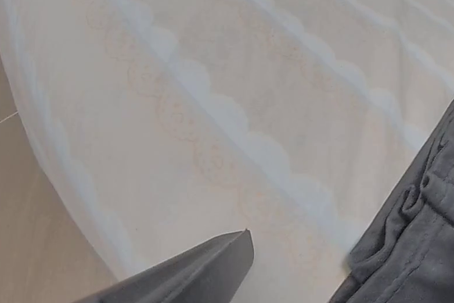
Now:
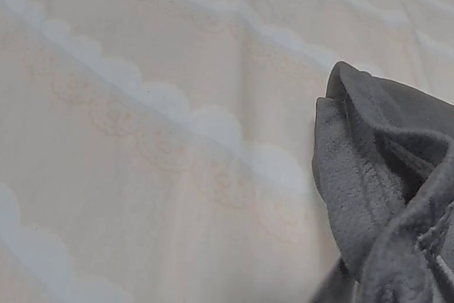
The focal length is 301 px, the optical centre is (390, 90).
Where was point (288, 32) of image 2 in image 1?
[424, 52]
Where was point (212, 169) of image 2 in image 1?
[384, 129]
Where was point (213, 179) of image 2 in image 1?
[385, 136]
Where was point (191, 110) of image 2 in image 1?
[369, 88]
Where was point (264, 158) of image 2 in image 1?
[413, 132]
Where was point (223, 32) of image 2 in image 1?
[383, 40]
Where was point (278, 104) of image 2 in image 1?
[421, 100]
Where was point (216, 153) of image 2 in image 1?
[386, 120]
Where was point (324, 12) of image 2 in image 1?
[446, 43]
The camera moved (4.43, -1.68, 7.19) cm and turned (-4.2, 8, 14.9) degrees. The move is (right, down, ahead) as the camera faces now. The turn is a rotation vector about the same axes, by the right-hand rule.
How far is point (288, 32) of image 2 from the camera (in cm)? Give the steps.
Match in image 1: (424, 52)
Lens distortion: small
Without the rotation = (424, 52) rotated by (4.2, -8, -14.9) degrees = (369, 28)
Disparity in x = 369 - 288 = 81 px
Pixels from centre = 369 - 390 = -21 px
Depth = (focal length * move right - pixels from centre * move ahead) / disparity = (301 * 4.43 - (-21) * 7.19) / 81 = (1333.43 - (-150.99)) / 81 = 1484.42 / 81 = 18.3 cm
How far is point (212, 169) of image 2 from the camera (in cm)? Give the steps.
Match in image 1: (384, 129)
Lens distortion: too large to triangulate
Estimated depth ≈ 10.3 cm
